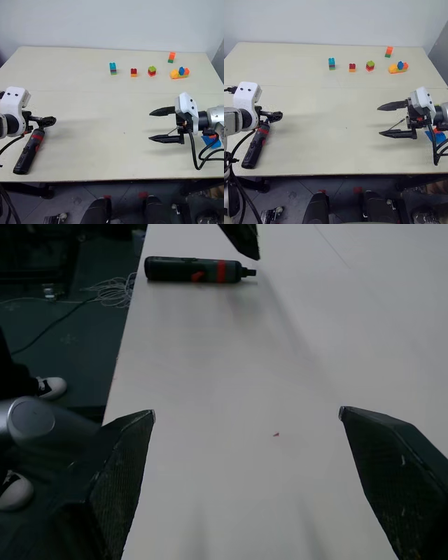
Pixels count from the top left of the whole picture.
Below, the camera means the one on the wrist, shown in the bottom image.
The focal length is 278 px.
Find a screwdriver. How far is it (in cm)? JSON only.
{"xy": [199, 269], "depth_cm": 41.3}
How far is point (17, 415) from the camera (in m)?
0.37
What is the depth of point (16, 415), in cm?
36.7
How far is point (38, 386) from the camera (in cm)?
105.3
